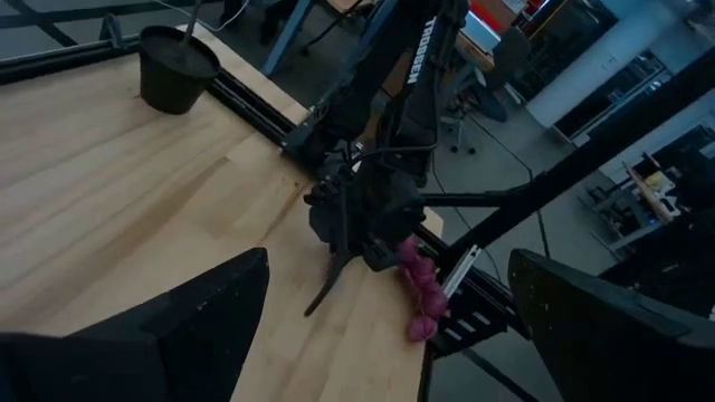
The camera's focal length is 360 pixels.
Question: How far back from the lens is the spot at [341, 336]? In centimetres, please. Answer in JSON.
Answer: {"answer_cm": 54.7}

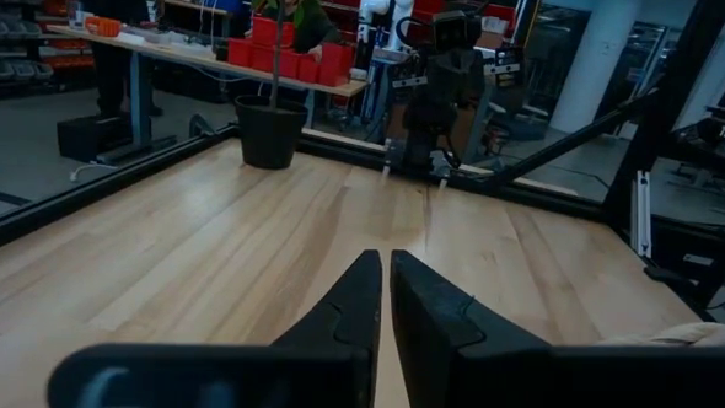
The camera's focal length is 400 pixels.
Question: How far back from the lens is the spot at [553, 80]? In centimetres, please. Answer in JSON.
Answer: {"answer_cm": 489.6}

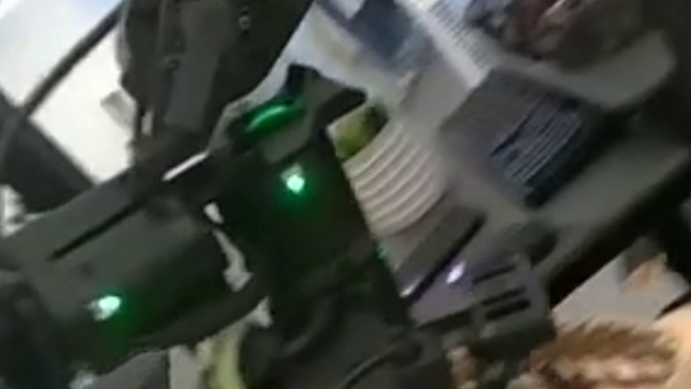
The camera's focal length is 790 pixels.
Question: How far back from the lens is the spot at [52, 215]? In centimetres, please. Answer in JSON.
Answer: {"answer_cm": 30.0}

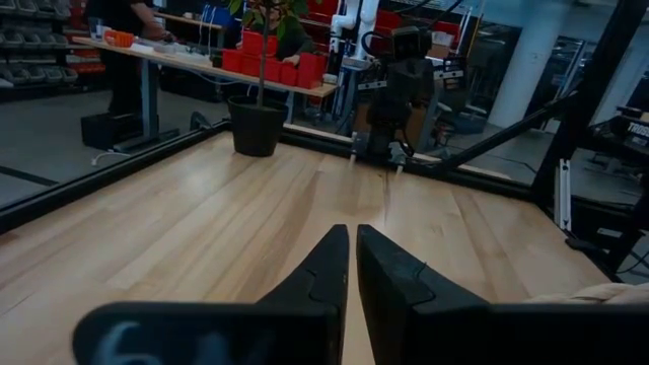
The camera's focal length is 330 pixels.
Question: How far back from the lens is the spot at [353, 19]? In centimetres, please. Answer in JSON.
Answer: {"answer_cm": 238.0}

